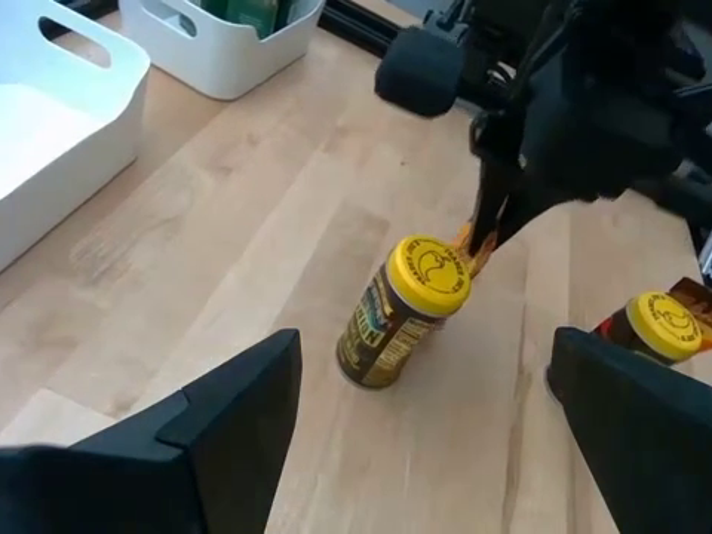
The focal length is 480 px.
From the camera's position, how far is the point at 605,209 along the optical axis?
581 millimetres

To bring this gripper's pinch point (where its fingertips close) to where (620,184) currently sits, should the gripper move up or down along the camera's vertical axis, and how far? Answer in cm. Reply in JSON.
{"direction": "up", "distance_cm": 5.4}

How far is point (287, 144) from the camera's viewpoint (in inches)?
18.12

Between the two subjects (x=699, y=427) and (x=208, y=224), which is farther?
(x=208, y=224)

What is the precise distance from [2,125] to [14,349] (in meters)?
0.188

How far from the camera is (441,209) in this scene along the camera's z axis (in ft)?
1.553

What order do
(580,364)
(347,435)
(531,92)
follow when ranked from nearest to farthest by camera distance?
(580,364) < (531,92) < (347,435)

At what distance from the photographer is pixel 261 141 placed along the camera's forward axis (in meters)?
0.452

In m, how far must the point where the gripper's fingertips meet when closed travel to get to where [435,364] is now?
0.259

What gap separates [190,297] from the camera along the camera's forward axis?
1.082 ft

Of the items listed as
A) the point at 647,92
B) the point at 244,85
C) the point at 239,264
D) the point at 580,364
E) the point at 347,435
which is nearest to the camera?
the point at 580,364

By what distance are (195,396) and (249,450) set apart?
0.014 m

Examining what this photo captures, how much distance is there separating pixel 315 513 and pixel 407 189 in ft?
1.013

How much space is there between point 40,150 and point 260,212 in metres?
0.163

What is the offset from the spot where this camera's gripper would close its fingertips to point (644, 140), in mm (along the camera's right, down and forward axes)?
(96, -69, 70)

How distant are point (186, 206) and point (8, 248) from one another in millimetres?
118

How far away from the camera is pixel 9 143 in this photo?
35.7 centimetres

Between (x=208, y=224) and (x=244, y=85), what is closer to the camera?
(x=208, y=224)

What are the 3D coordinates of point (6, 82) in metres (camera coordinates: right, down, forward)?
(-0.273, -0.144, 0.386)

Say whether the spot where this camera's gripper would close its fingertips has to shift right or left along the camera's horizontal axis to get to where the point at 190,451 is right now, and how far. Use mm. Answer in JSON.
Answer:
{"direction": "left", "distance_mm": 36}

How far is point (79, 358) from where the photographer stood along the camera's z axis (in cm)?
28.3

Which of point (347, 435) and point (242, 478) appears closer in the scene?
point (242, 478)

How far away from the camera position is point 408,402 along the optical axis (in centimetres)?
33.1

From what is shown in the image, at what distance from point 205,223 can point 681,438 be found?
1.156ft

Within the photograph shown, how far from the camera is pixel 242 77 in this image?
1.509 feet

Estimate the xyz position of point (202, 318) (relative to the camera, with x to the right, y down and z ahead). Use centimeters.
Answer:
(-10.1, 3.4, 32.3)

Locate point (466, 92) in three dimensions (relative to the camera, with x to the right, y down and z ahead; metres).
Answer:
(0.058, -0.092, 0.251)
